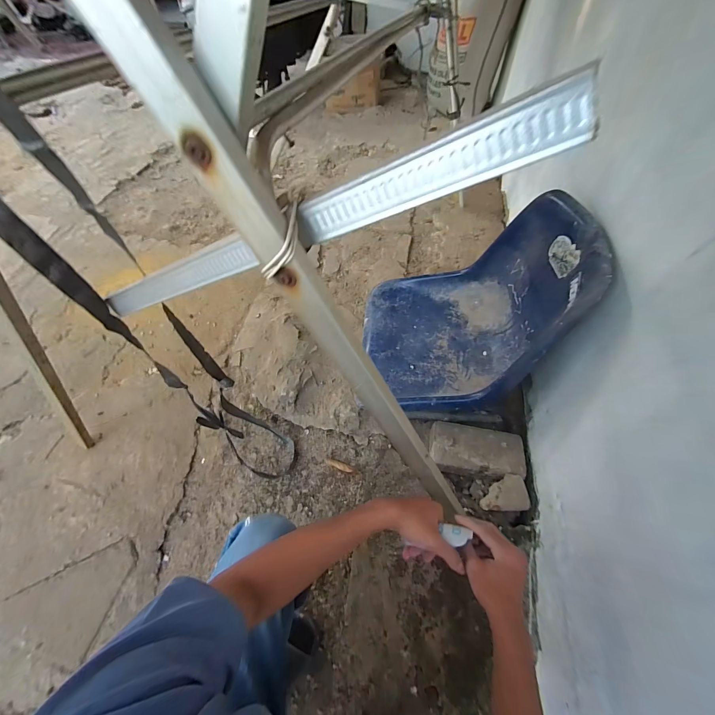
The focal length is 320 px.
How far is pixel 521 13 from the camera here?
158.5 centimetres

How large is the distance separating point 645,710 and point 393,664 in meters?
0.432

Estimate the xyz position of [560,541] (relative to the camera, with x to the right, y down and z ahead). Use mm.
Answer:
(388, 352, 607)

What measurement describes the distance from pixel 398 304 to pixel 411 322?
79 mm

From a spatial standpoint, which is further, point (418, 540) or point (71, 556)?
point (71, 556)

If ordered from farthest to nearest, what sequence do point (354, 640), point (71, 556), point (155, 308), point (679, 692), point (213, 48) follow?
point (155, 308) → point (71, 556) → point (354, 640) → point (679, 692) → point (213, 48)

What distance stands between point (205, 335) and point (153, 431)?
331 mm

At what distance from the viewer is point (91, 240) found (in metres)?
1.385

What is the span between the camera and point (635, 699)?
0.406 m

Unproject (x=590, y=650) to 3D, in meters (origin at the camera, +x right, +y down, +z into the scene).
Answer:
(0.359, 0.450, 0.488)

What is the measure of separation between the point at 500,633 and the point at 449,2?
5.321 feet

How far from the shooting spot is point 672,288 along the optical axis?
42.8cm

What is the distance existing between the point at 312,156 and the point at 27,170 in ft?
5.227

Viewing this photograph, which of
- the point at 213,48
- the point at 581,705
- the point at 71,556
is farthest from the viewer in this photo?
the point at 71,556

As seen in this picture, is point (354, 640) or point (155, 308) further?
point (155, 308)

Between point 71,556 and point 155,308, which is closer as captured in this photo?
point 71,556

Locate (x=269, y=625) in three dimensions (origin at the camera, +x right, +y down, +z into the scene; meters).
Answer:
(-0.120, 0.364, 0.432)

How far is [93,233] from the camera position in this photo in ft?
4.620

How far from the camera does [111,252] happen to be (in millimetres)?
1378

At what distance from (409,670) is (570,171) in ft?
3.886

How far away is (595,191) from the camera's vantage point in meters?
0.653

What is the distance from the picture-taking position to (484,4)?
150.1 cm

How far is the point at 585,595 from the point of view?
0.519 meters
